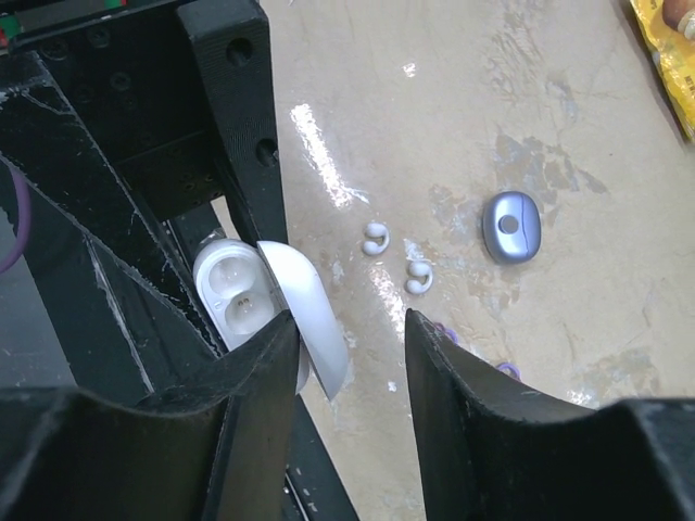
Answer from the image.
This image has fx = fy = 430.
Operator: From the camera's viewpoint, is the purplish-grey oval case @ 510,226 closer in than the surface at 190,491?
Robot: Nope
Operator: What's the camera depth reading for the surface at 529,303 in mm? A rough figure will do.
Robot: 380 mm
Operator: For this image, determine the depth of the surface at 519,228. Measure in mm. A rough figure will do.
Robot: 359 mm
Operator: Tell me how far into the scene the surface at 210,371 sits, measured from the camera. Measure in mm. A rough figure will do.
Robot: 90 mm
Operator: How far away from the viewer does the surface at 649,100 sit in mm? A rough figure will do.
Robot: 419 mm
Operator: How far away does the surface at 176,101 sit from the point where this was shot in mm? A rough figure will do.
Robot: 129 mm
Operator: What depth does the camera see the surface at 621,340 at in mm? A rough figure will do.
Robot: 385 mm
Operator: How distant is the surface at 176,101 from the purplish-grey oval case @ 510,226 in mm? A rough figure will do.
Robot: 295 mm
